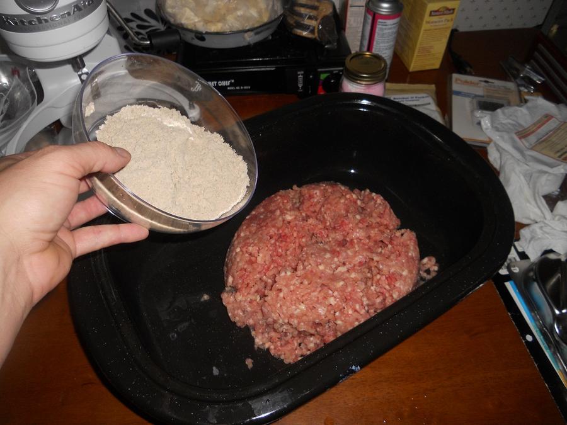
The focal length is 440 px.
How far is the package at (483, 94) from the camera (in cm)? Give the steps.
Edges: (485, 77), (485, 146)
True span ≈ 13.4 cm
Span in pixels = 146 - 77 = 69 px
Depth = focal length × true span / span in pixels = 440 × 13.4 / 69 = 85.4 cm
